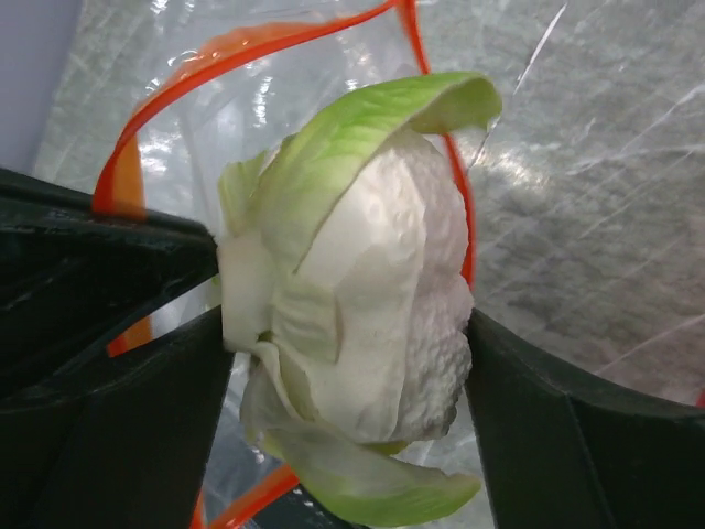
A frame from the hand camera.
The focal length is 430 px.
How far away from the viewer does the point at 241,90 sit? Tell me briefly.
Measured from the camera, the point at 241,90 is 39.3cm away.

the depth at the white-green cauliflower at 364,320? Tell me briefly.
The z-distance from the camera to the white-green cauliflower at 364,320 is 10.4cm.

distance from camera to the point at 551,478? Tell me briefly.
The point at 551,478 is at a depth of 7.7cm.

